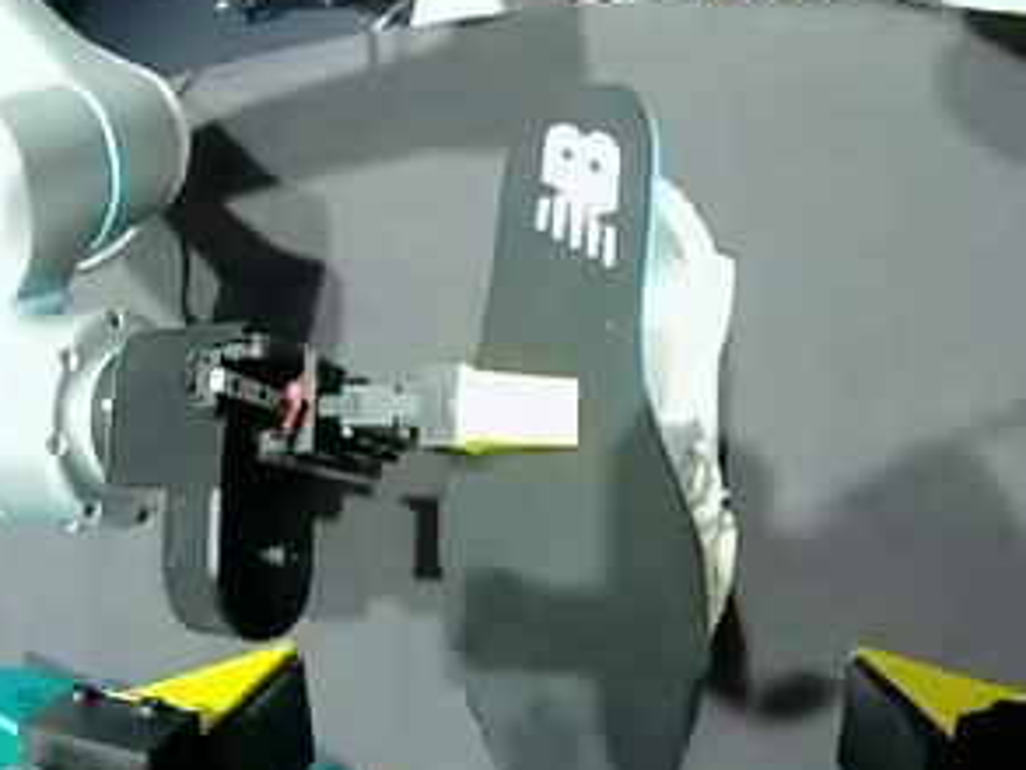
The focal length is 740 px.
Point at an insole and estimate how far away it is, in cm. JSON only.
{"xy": [569, 547], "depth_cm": 23.3}
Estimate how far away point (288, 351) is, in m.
0.232
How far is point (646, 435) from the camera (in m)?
0.235
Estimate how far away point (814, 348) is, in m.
0.467
